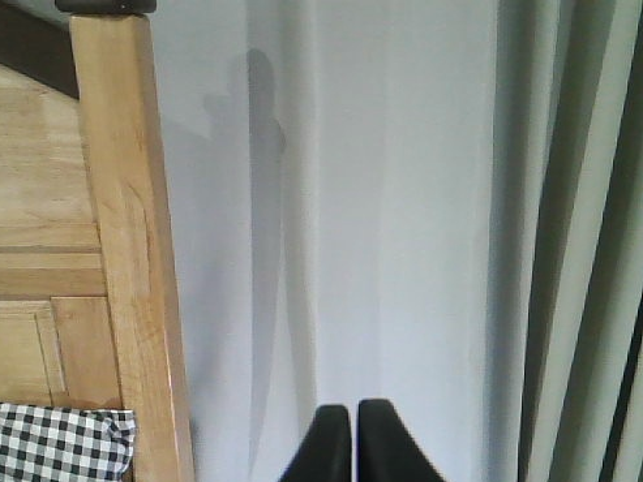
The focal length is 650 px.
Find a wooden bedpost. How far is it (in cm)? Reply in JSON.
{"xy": [111, 44], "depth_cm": 61.6}
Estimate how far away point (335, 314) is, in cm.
80.6
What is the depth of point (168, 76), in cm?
77.1
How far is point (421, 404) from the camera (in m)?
0.877
